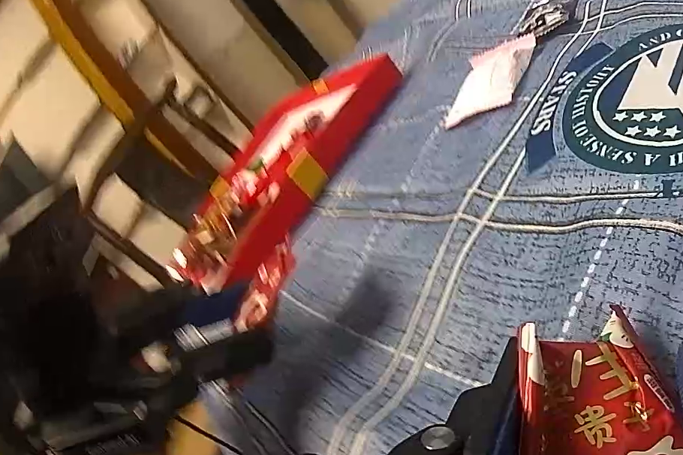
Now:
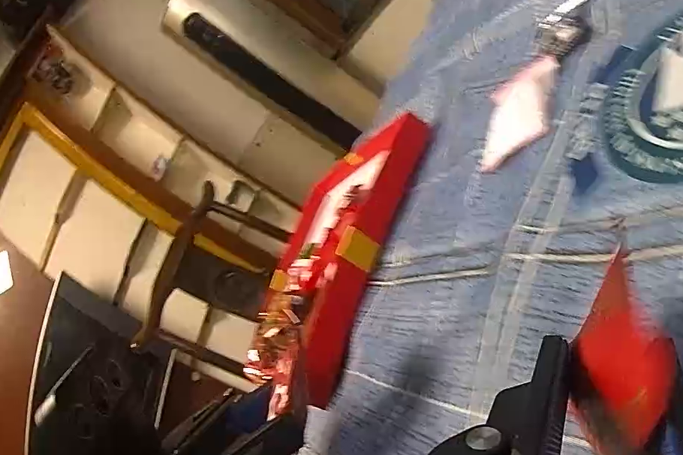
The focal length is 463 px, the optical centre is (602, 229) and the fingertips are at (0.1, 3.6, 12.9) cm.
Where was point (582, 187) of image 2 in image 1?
[535, 162]
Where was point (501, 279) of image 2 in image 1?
[451, 237]
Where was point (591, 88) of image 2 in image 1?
[566, 75]
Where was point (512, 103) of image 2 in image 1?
[486, 70]
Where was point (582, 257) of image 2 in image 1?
[524, 227]
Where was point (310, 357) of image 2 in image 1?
[239, 269]
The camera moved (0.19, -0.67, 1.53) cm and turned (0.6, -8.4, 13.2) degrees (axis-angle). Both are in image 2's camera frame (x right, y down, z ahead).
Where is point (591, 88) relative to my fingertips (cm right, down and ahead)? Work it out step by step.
Same point in image 1: (566, 75)
Lens distortion: small
Without the rotation = (566, 75) rotated by (-0.6, 8.4, -13.2) degrees = (600, 86)
Disparity in x = 600 − 591 = 9 px, too small to triangulate
Depth by eye ≈ 24.6 cm
Right of the camera ≈ -0.6 cm
Down from the camera ≈ -7.8 cm
From the fingertips = (right, down, depth) − fingertips = (-0.6, -7.8, 24.6) − (0.1, 3.6, 12.9) = (-0.7, -11.4, 11.7) cm
Between the fingers? no
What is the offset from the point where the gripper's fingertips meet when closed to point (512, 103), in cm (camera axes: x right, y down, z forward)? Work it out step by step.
Same point in image 1: (486, 70)
Lens distortion: too large to triangulate
Depth by eye ≈ 28.3 cm
Right of the camera ≈ -5.8 cm
Down from the camera ≈ -8.0 cm
From the fingertips = (right, down, depth) − fingertips = (-5.8, -8.0, 28.3) − (0.1, 3.6, 12.9) = (-5.9, -11.6, 15.4) cm
Between the fingers? no
